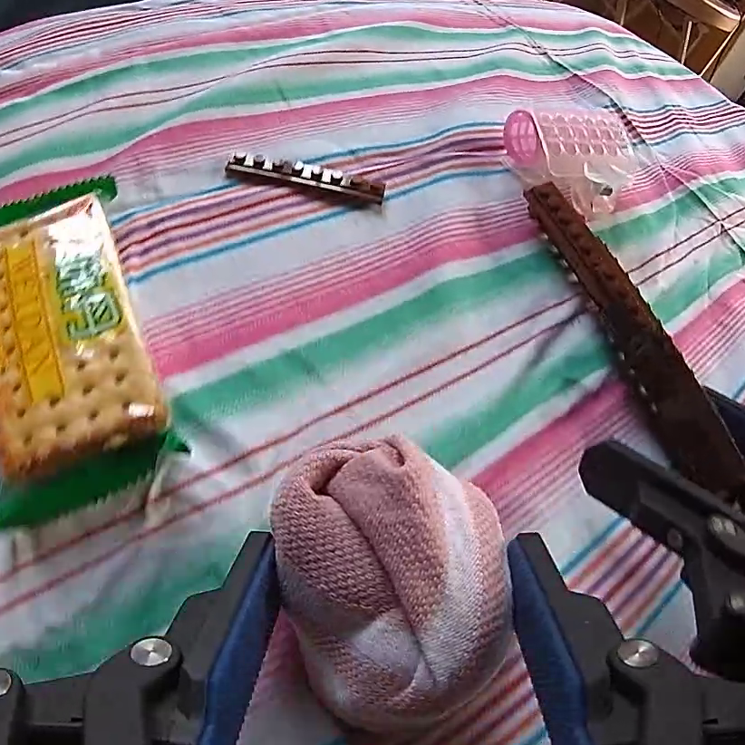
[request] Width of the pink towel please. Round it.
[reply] 5 cm.
